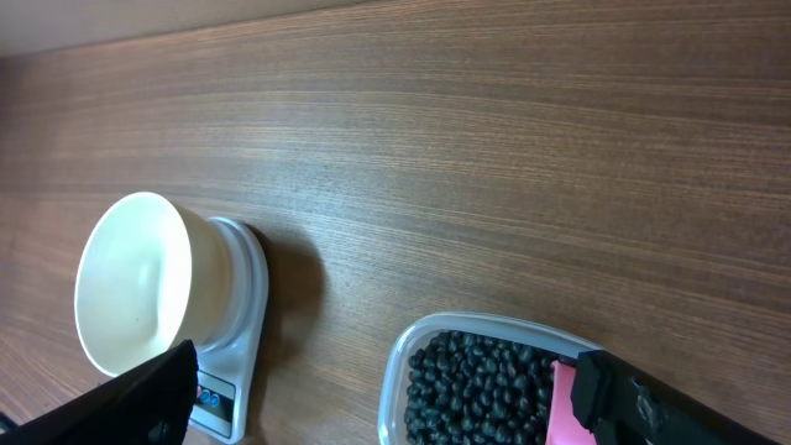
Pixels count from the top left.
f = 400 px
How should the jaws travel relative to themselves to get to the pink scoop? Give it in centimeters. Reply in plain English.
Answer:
The hand-frame displacement from the fingertips to the pink scoop is 9.2 cm to the right, 11.3 cm down and 8.2 cm forward.
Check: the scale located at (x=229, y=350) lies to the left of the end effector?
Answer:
Yes.
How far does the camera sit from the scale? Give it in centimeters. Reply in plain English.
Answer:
From the viewpoint of this photo, the scale is 39.9 cm away.
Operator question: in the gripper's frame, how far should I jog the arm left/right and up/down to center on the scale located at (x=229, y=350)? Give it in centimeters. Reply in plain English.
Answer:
The sideways and vertical offset from the gripper's axis to the scale located at (x=229, y=350) is 16.4 cm to the left and 21.2 cm down.
